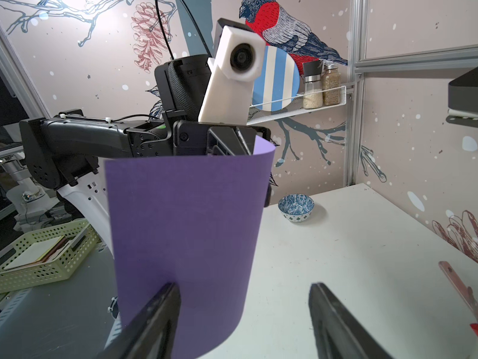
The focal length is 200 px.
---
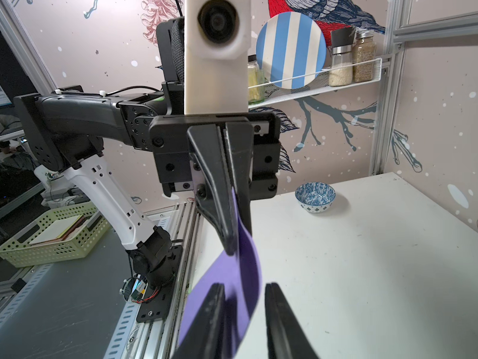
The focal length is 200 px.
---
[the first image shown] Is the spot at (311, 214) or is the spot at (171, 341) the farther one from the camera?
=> The spot at (311, 214)
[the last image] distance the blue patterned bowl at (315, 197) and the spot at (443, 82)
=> 42.7 cm
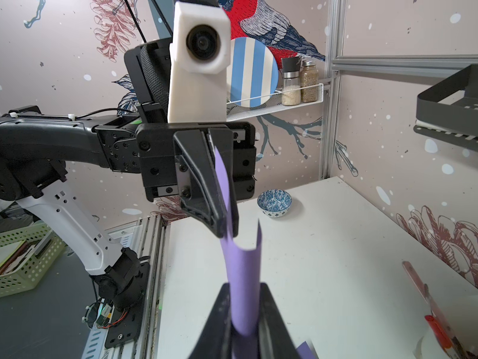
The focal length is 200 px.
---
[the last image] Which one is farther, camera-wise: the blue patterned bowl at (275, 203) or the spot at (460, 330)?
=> The blue patterned bowl at (275, 203)
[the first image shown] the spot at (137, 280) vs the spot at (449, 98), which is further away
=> The spot at (449, 98)
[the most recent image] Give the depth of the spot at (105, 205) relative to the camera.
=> 75.8 cm
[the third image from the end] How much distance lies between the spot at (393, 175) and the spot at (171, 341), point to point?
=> 80.2 cm
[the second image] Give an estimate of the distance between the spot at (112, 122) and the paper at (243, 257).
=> 26.5 cm
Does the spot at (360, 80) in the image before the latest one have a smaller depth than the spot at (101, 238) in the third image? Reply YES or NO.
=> NO
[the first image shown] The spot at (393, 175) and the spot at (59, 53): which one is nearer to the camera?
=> The spot at (59, 53)
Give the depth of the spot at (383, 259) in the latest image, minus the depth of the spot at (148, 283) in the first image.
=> 43.4 cm
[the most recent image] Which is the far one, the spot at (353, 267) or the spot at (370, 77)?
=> The spot at (370, 77)
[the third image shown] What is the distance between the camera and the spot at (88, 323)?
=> 49.4 cm
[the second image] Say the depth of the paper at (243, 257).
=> 9.4 cm
